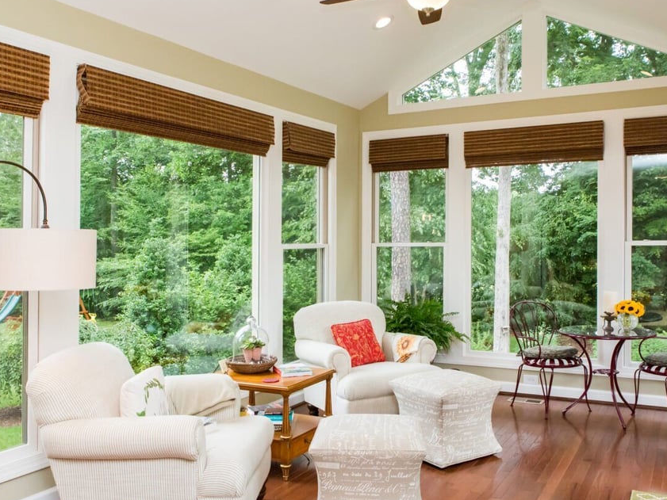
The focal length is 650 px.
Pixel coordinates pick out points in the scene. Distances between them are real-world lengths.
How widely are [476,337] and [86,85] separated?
3891 millimetres

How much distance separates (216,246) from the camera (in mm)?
4675

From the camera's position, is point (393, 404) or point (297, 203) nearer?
point (393, 404)

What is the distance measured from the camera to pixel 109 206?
381 centimetres

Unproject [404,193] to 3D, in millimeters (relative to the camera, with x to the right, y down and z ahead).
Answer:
(679, -540, 6169)

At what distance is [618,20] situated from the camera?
505 cm

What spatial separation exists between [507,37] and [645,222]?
199cm

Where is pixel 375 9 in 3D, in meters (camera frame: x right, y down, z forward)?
(0.31, -1.77, 4.71)

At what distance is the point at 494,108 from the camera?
5691 millimetres

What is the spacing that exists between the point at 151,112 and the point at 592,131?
348 centimetres

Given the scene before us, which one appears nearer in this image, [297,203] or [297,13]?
[297,13]

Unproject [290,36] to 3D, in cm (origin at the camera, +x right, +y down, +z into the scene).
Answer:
(-30, -153, 462)

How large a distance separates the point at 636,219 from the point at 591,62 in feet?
4.47

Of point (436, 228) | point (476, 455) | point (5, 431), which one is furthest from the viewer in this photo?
point (436, 228)

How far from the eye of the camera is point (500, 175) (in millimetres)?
5731

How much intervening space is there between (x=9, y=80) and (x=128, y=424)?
5.81ft

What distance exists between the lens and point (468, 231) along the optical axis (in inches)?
231

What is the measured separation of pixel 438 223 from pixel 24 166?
3.69m

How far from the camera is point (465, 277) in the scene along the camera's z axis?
5846mm

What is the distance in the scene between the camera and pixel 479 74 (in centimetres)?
577

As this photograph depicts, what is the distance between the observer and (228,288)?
4.79 meters

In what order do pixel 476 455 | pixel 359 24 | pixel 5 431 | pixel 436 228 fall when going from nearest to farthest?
pixel 5 431 < pixel 476 455 < pixel 359 24 < pixel 436 228

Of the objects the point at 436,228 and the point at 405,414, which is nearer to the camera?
the point at 405,414
